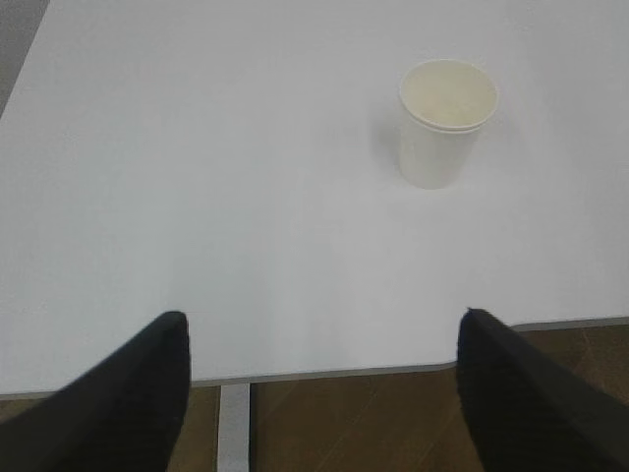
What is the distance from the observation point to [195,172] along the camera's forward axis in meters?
0.45

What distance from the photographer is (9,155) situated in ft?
1.53

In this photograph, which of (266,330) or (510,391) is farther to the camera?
(266,330)

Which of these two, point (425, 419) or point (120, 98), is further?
point (425, 419)

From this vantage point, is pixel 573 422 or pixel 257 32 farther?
pixel 257 32

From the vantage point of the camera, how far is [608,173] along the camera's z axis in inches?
17.17

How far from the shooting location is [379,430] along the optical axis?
987 millimetres

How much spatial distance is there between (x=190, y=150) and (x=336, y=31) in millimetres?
224

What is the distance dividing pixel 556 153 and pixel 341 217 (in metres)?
0.21

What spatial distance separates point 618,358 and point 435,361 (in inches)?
36.30

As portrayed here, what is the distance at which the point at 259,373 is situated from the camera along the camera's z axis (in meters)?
0.35

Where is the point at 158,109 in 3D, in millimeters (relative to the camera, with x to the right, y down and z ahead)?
(-158, -112, 492)

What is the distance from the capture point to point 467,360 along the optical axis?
115mm

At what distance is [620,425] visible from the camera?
0.08 metres

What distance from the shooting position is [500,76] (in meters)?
0.51

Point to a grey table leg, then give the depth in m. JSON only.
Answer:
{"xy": [234, 428], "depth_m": 0.995}

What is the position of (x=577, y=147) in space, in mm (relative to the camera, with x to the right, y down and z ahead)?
(244, -67, 453)

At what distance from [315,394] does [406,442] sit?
0.20 metres
